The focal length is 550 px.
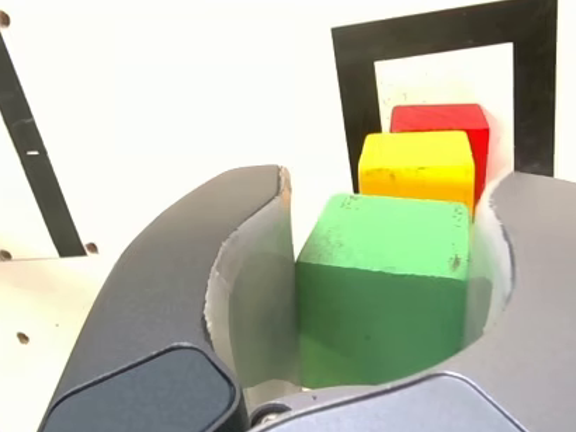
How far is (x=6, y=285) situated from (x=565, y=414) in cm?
37.7

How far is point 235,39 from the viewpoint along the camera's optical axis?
265mm

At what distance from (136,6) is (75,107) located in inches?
2.65

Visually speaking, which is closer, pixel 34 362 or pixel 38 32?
pixel 38 32

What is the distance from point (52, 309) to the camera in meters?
0.366

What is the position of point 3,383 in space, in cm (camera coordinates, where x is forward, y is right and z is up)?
(40.9, -21.4, -12.6)

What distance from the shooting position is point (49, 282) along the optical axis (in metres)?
0.356

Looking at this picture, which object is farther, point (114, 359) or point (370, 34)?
point (370, 34)

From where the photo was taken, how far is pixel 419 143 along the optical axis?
21.4 cm

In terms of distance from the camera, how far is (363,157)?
0.208m

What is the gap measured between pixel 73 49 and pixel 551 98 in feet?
0.772

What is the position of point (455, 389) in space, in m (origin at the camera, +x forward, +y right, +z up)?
(0.061, 0.019, -0.019)

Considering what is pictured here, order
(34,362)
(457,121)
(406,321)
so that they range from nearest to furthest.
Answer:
1. (406,321)
2. (457,121)
3. (34,362)

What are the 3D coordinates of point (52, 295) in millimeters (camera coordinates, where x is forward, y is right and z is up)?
(360, -155, -52)

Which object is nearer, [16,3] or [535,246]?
[535,246]

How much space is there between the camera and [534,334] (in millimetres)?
66

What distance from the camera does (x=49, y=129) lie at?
1.004 feet

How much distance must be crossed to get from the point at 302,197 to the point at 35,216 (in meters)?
0.167

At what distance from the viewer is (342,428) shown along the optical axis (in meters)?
0.058

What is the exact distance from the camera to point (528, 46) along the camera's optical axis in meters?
0.241

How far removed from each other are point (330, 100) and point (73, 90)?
0.138 metres

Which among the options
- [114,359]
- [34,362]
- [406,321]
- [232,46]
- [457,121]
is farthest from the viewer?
[34,362]

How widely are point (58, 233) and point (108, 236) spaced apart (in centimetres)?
3.4
